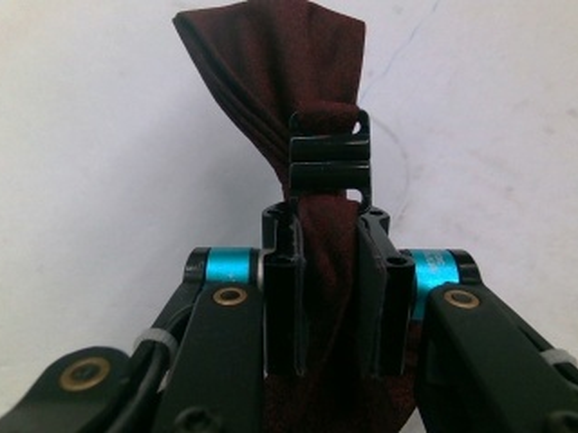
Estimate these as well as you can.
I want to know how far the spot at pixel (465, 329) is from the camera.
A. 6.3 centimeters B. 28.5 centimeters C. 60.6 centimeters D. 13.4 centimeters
A
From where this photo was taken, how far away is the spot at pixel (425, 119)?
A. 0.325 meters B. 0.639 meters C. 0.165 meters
C
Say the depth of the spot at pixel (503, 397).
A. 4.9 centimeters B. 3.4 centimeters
A
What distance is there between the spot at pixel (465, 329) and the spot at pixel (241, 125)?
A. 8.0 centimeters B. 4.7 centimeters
A
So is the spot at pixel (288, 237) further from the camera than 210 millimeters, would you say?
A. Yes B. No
B
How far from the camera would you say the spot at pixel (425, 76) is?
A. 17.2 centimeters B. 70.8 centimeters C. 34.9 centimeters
A
